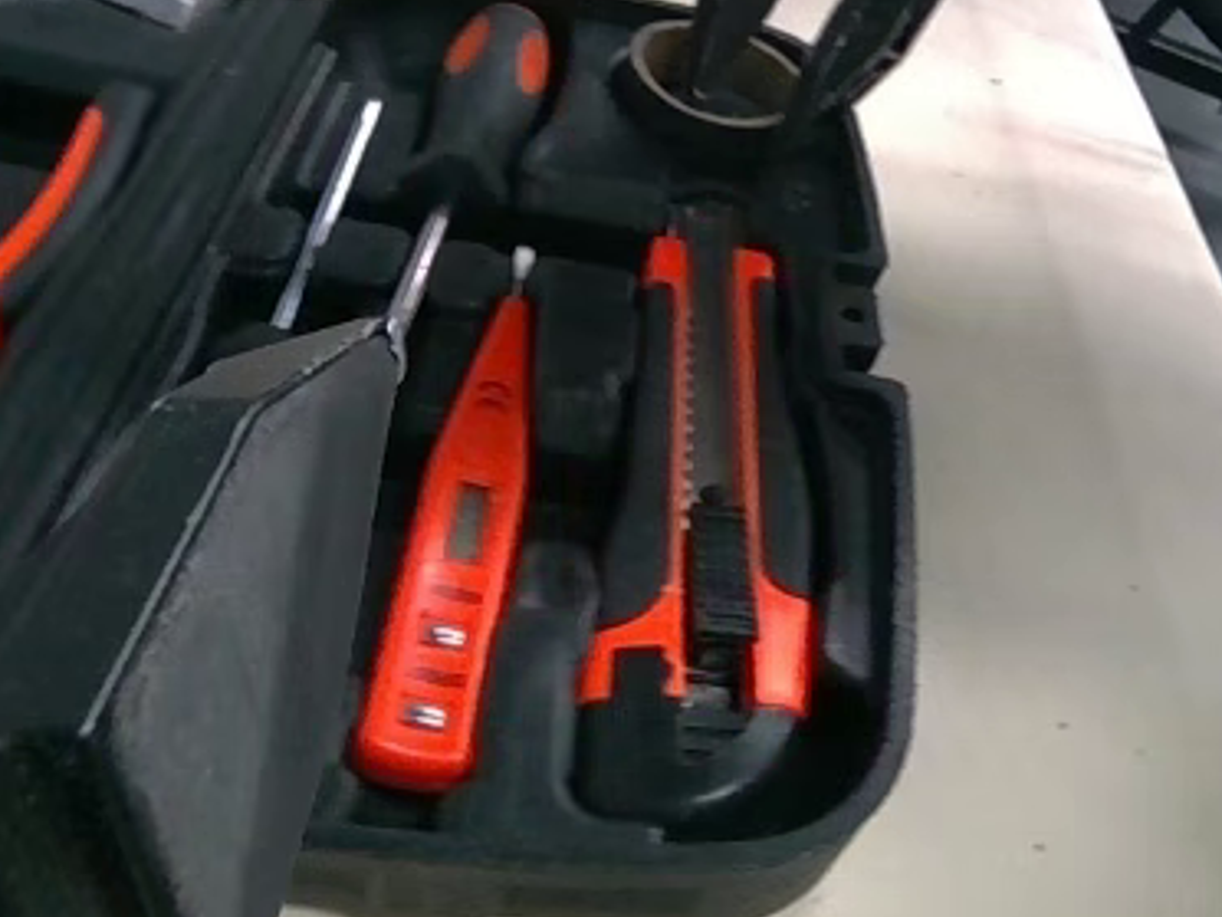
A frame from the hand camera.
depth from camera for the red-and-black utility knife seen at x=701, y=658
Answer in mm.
210
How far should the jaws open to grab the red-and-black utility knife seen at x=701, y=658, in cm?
3.4
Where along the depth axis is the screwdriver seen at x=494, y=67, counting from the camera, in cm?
31.4
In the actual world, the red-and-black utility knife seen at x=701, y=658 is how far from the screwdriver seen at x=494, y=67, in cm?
16.3
